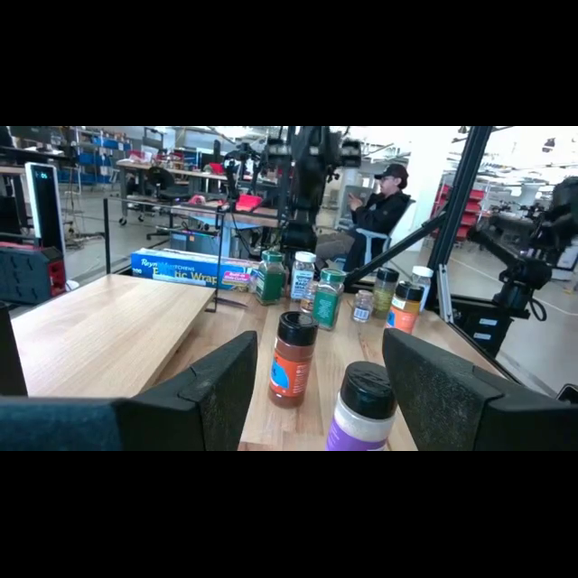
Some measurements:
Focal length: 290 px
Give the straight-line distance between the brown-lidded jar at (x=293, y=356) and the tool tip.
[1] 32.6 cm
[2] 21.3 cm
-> 2
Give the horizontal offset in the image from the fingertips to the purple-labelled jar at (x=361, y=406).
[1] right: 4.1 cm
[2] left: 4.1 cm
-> 1
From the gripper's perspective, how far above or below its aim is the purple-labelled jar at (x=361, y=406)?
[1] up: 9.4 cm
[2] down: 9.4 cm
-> 2
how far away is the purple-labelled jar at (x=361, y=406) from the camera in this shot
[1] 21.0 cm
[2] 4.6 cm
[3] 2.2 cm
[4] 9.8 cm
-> 1
